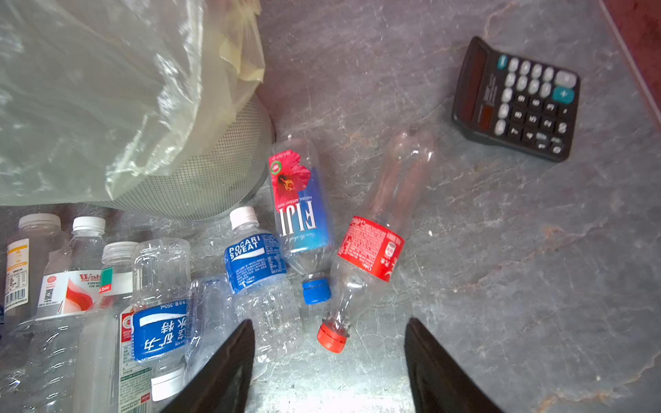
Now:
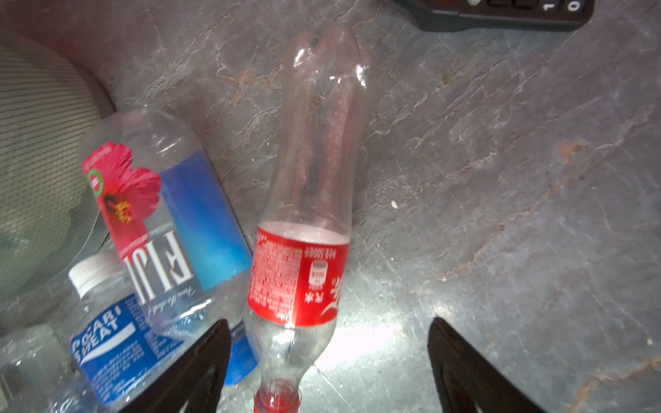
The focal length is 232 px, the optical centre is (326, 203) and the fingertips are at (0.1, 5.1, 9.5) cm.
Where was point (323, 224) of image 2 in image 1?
[394, 224]
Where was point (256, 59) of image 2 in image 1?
[363, 128]
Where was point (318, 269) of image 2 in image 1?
[391, 247]
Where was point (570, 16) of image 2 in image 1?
[555, 154]
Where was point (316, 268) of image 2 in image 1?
[390, 246]
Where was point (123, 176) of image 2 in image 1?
[293, 167]
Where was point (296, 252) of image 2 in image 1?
[382, 233]
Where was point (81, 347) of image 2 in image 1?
[235, 251]
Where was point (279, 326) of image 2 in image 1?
[362, 272]
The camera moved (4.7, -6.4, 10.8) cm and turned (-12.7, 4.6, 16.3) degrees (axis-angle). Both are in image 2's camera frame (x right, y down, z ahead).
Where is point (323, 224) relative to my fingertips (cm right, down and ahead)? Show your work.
Match in image 1: (394, 224)
Lens distortion: small
Corrected for the turn = (394, 224) rotated by (12.7, -4.6, -16.3) degrees = (371, 156)
Shift in y = 156 - 224 = -68 px
Pixels from centre = 156 - 203 = -47 px
Depth = (focal length × move down - pixels from centre × move ahead) / shift = (232 × (-6.4) - (-47) × 10.8) / (-68) = (-1484.8 - (-507.6)) / (-68) = -977.2 / (-68) = 14.4 cm
Right of the camera = (x - centre x) × depth / focal length = (323 - 326) × 14.4 / 232 = -0.2 cm
Down from the camera = (y - centre y) × depth / focal length = (224 - 203) × 14.4 / 232 = 1.3 cm
Offset = (right, down, depth) - fingertips = (-0.2, 1.3, 14.4) - (0.1, 5.1, 9.5) = (-0.3, -3.8, 4.9) cm
Between the fingers? no
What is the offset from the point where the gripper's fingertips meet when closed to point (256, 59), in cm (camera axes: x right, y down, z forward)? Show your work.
Match in image 1: (363, 128)
Lens distortion: small
Corrected for the turn = (363, 128) rotated by (12.7, -4.6, -16.3) degrees = (315, 61)
Shift in x = 315 - 256 = 59 px
Pixels from centre = 315 - 326 = -11 px
Depth = (focal length × move right - pixels from centre × move ahead) / shift = (232 × 4.7 - (-11) × 10.8) / 59 = (1090.4 - (-118.8)) / 59 = 1209.2 / 59 = 20.5 cm
Right of the camera ≈ -6.2 cm
Down from the camera ≈ -11.9 cm
Offset = (right, down, depth) - fingertips = (-6.2, -11.9, 20.5) - (0.1, 5.1, 9.5) = (-6.3, -17.0, 11.0) cm
Between the fingers? no
